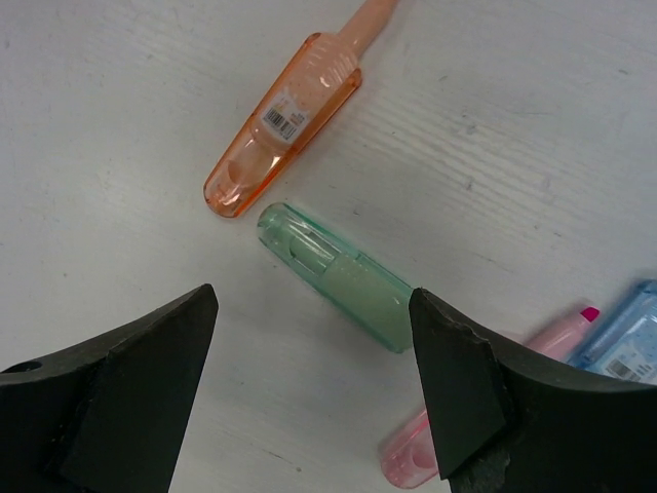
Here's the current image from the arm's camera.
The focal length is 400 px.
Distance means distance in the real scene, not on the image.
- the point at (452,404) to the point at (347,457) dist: 11.4 centimeters
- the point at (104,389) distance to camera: 7.6 centimeters
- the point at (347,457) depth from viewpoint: 19.6 centimeters
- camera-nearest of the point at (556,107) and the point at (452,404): the point at (452,404)
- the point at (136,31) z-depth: 17.5 centimeters
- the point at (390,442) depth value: 19.0 centimeters
